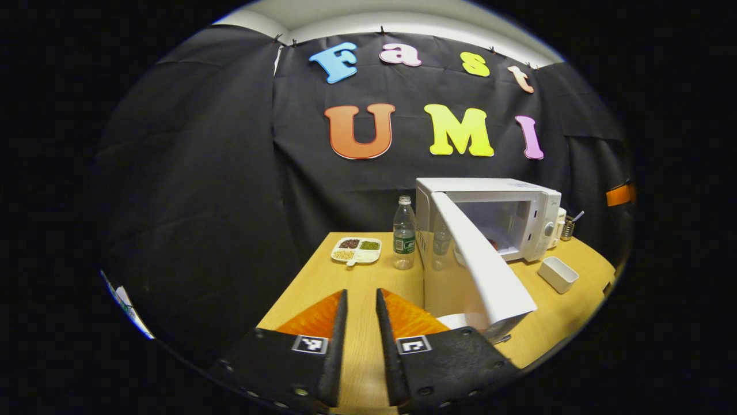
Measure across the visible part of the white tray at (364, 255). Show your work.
True span ≈ 14.8 cm
Opposite edges: (331, 251), (380, 251)
Span in pixels = 380 - 331 = 49 px
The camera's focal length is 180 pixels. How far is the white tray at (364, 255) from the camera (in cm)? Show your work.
Distance = focal length · true span / span in pixels = 180 · 14.8 / 49 = 54.4 cm
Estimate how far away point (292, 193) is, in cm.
74.2
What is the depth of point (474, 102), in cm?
64.3
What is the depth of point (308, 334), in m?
0.075
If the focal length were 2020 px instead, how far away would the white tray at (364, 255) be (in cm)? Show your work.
Distance = focal length · true span / span in pixels = 2020 · 14.8 / 49 = 610.1 cm
